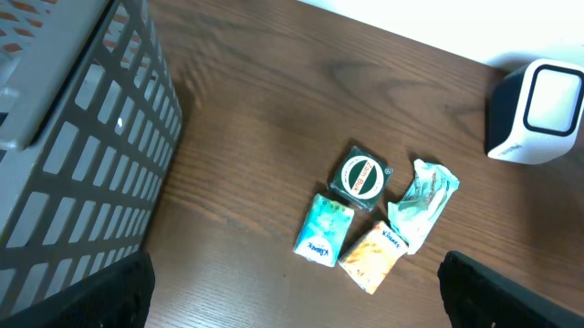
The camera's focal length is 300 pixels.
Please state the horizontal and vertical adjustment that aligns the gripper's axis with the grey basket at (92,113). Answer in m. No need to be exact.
left: 0.11 meters, up: 0.03 meters
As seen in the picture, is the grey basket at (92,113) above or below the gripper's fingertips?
above
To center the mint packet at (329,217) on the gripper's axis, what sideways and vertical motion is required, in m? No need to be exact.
right: 0.04 meters, down: 0.14 meters
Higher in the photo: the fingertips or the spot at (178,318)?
the fingertips
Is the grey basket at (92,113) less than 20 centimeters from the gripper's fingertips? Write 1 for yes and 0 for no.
1
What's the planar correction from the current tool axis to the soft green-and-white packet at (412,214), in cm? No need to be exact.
right: 15 centimeters, down: 14 centimeters
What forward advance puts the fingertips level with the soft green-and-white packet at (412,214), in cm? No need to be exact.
23 centimeters
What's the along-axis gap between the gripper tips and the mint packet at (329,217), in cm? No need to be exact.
22 centimeters
